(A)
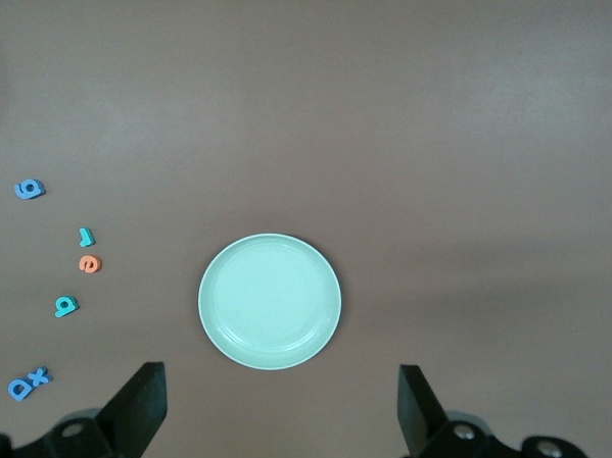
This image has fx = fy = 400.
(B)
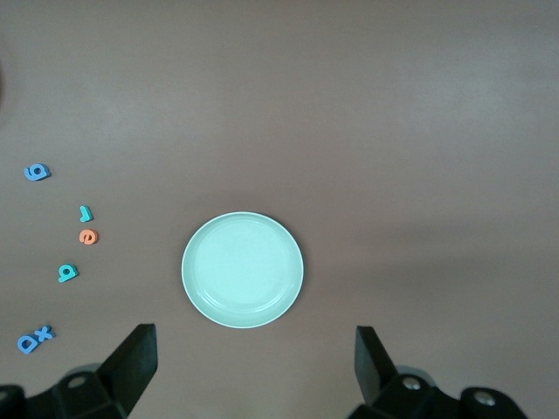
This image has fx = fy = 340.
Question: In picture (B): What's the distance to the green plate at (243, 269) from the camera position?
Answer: 57.2 cm

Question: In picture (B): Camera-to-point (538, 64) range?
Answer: 53.6 cm

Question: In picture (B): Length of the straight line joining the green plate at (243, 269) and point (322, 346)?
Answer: 20.2 cm

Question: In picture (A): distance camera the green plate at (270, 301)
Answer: 57.1 cm

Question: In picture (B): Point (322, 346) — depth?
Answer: 60.2 cm

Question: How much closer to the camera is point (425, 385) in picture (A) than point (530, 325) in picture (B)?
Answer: 47.6 cm

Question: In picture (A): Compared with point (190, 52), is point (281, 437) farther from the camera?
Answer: yep

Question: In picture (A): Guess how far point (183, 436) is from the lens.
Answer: 61.0 cm

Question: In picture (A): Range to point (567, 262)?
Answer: 56.7 cm

